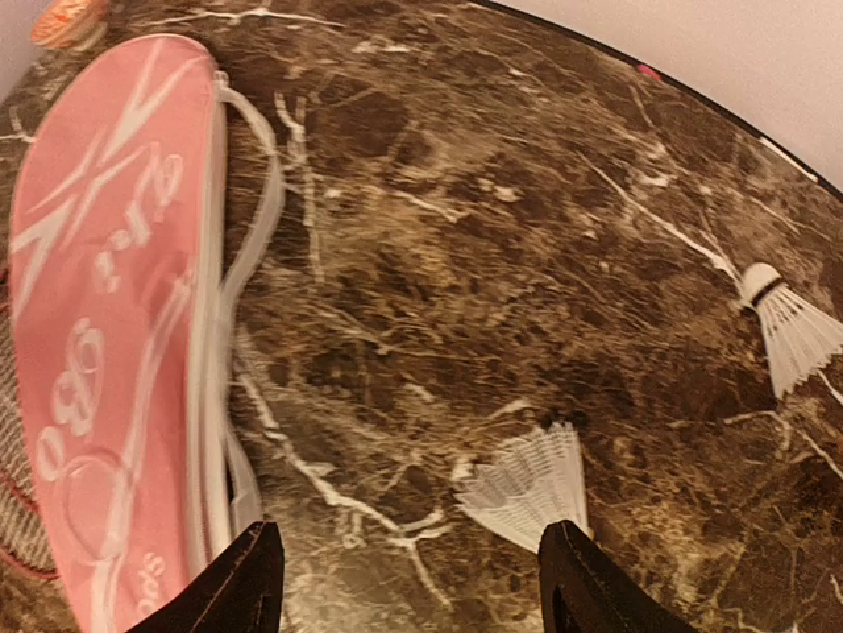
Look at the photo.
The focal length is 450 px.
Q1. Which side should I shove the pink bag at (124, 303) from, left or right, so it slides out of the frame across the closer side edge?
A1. right

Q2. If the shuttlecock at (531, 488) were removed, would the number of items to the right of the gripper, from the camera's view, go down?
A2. yes

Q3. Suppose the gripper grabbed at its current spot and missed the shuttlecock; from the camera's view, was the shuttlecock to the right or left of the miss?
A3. right

